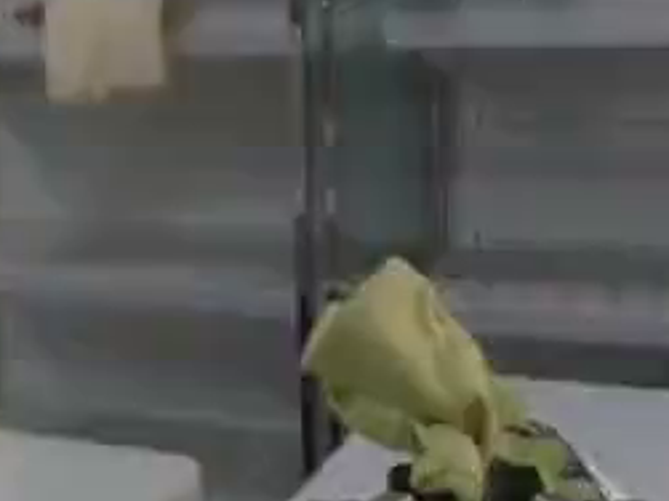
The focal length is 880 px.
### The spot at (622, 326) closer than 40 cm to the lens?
No.

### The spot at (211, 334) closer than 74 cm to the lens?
No.

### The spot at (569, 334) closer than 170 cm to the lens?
Yes.

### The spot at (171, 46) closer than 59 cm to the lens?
No.

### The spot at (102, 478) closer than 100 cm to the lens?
Yes.

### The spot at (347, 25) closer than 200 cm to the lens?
Yes.

